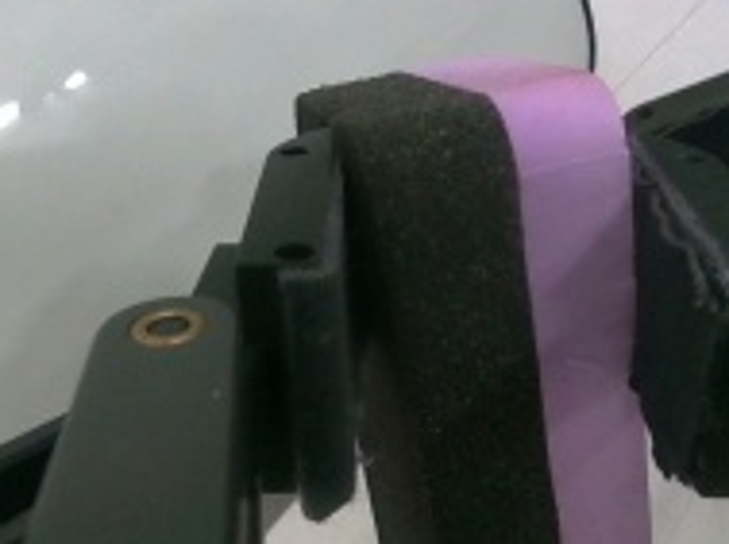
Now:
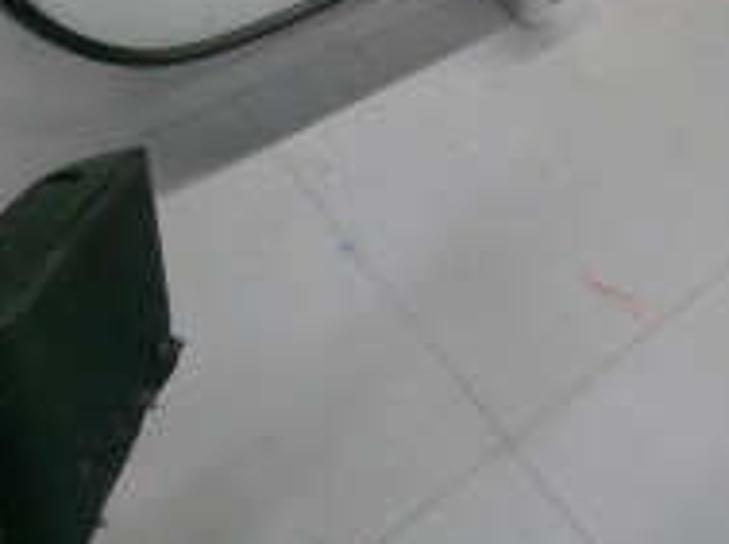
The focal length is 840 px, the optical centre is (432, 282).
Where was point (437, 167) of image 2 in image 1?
out of view
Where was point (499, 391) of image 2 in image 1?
out of view
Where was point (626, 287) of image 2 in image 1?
out of view
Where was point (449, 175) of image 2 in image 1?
out of view
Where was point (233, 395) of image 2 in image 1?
out of view
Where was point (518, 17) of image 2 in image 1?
out of view
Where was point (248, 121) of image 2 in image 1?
out of view
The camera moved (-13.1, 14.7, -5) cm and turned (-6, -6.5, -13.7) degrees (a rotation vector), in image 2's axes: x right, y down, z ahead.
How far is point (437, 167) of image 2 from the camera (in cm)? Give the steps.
Same point in image 1: out of view, so can't triangulate
Estimated depth ≈ 18.3 cm
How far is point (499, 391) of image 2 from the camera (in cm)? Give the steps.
Same point in image 1: out of view, so can't triangulate
Estimated depth ≈ 16.2 cm
